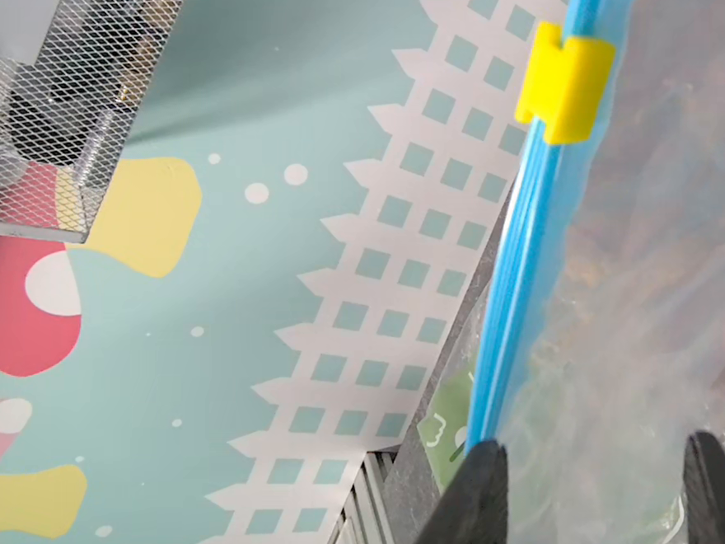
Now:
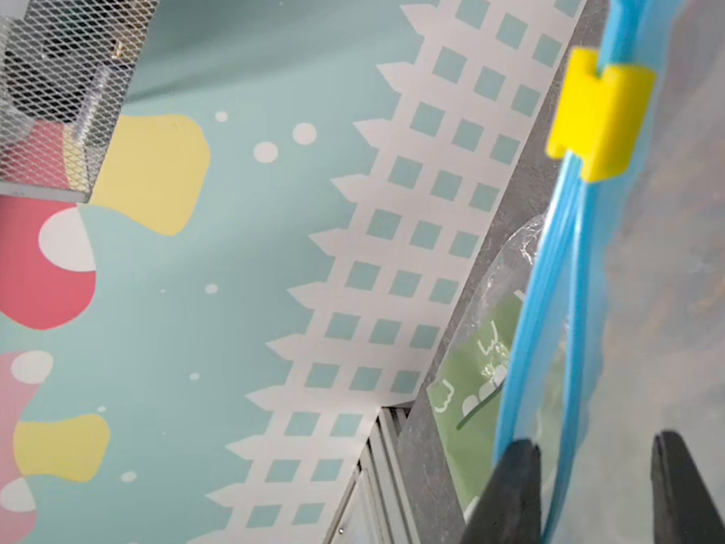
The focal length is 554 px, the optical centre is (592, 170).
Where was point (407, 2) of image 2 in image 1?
[398, 47]
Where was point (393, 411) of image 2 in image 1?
[379, 456]
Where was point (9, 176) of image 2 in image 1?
[8, 217]
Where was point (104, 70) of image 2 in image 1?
[108, 113]
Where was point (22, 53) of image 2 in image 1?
[30, 98]
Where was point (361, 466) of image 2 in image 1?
[345, 514]
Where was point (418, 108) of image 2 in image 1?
[408, 148]
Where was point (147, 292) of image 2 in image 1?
[133, 335]
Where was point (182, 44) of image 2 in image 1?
[179, 89]
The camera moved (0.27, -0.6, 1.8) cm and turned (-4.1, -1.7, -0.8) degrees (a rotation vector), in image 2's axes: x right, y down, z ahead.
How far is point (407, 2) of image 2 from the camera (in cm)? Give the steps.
Match in image 1: (398, 47)
Lens distortion: small, but non-square pixels can throw off triangulation
Depth by eye ~ 55.9 cm
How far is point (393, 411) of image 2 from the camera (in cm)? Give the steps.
Match in image 1: (379, 456)
Lens distortion: small, but non-square pixels can throw off triangulation
Depth by eye ~ 68.8 cm
